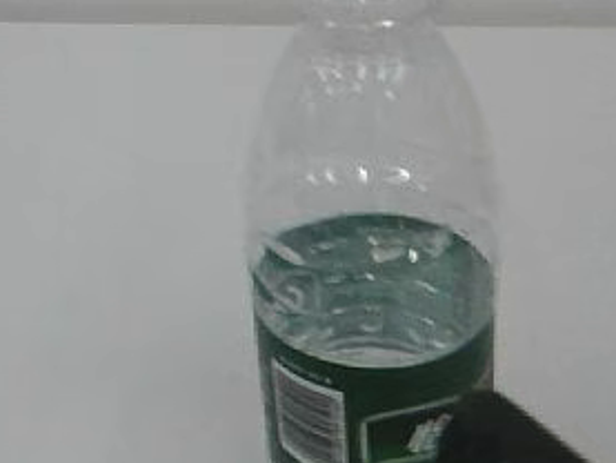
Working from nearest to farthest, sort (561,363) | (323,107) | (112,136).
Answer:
1. (323,107)
2. (561,363)
3. (112,136)

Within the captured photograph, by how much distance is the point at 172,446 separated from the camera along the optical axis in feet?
1.106

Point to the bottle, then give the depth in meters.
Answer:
(374,266), 0.245 meters

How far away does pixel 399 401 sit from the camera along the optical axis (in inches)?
10.12

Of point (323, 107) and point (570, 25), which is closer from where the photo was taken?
point (323, 107)

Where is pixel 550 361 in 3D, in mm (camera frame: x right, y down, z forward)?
(77, 42, 368)

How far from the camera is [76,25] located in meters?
0.589

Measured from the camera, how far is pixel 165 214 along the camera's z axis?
1.438ft

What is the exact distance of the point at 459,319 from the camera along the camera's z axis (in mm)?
255

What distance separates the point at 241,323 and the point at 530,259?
0.109 m

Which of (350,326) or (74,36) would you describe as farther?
(74,36)

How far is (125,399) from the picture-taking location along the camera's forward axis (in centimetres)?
35.3

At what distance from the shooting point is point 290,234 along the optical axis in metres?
0.247

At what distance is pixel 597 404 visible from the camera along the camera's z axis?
0.352 m

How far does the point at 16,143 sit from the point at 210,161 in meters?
0.093

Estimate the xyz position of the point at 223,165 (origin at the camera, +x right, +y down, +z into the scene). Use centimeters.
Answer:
(-3.6, -2.8, 46.9)

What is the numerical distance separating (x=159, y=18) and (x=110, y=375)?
0.304 m

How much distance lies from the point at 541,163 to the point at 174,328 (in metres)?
0.174
